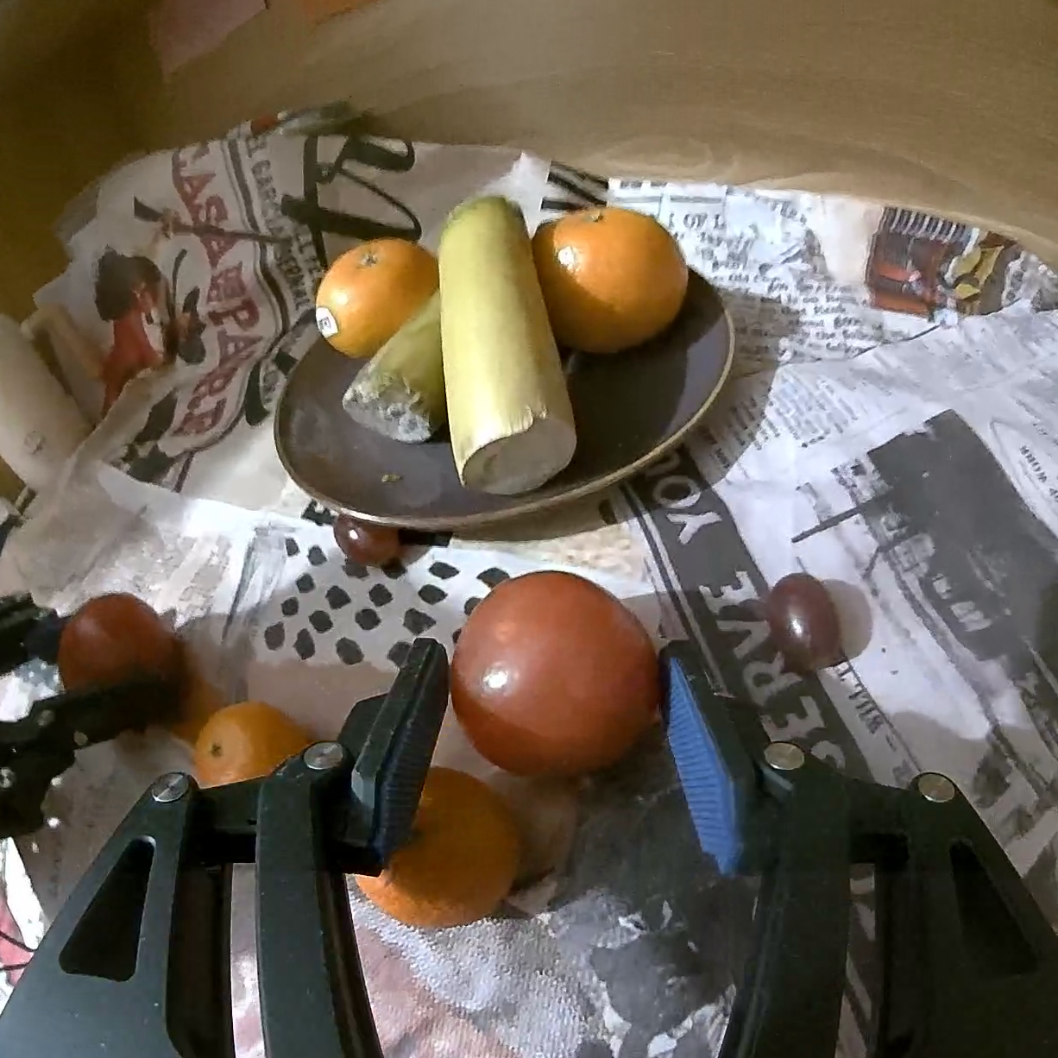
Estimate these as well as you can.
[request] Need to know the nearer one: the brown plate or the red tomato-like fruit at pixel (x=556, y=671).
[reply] red tomato-like fruit
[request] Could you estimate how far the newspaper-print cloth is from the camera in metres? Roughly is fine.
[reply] 0.16
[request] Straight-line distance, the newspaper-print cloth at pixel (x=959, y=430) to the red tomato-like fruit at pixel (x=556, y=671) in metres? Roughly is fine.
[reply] 0.18
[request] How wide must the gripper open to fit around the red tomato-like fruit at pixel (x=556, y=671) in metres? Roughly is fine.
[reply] 0.04
